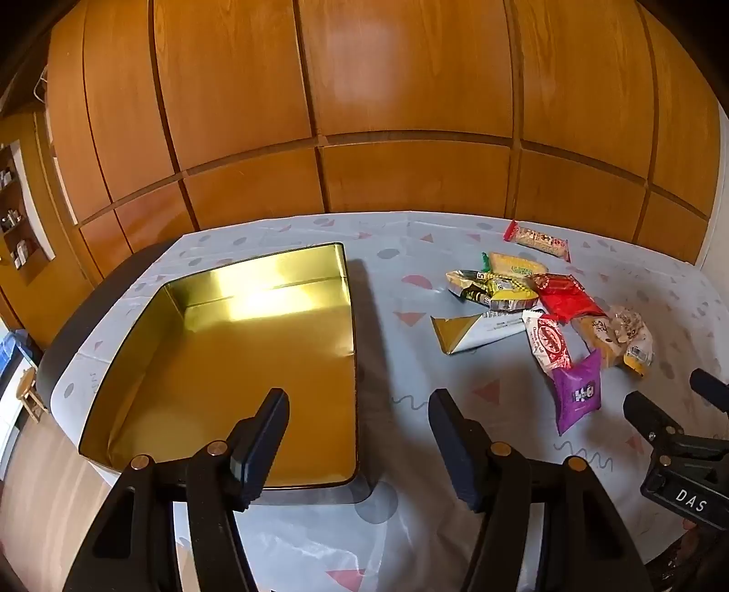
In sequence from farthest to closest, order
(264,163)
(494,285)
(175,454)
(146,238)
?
(146,238)
(264,163)
(494,285)
(175,454)

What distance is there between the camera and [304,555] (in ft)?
0.44

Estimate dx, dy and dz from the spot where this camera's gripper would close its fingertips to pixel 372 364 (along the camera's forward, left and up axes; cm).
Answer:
(11.6, -1.4, -0.6)

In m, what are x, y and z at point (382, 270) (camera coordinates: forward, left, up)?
(0.351, -0.032, 0.060)

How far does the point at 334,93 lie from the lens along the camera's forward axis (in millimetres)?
389

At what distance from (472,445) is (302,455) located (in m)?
0.15

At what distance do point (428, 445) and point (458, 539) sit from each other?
0.07m

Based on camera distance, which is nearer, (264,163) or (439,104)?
(439,104)

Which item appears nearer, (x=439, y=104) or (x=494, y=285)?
(x=494, y=285)

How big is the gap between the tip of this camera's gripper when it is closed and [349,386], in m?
0.11

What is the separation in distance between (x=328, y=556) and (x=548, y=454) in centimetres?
17.4

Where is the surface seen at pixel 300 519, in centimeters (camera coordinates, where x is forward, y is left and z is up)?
(15.3, 3.9, -13.7)

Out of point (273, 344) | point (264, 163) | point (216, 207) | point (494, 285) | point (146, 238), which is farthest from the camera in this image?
point (146, 238)

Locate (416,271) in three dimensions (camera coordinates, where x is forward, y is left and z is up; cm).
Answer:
(34.3, -7.4, 5.8)

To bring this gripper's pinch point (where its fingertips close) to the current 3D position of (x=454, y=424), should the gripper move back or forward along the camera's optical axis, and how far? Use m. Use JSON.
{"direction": "back", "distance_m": 0.045}

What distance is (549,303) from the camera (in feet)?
0.87

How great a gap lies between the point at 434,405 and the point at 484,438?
30mm

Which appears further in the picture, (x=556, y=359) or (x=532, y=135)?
(x=532, y=135)

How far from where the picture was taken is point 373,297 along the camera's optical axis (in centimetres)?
31.4

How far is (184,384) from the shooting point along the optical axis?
0.26 meters

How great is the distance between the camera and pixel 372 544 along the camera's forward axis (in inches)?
5.32

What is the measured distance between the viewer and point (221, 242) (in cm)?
51.8

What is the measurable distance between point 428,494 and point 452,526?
0.03m

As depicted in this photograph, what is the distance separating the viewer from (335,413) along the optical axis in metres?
0.22

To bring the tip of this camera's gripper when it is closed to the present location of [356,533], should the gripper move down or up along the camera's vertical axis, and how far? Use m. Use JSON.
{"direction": "down", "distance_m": 0.104}

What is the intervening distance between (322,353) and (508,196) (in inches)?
18.73

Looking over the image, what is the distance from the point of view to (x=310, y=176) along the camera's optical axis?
0.52 m
